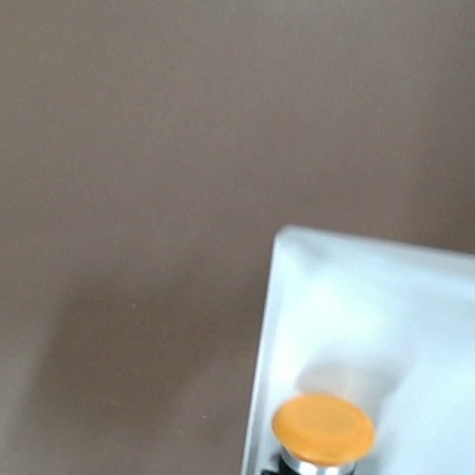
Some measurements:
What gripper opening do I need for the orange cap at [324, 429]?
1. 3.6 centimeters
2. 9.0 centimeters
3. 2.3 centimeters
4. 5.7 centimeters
1
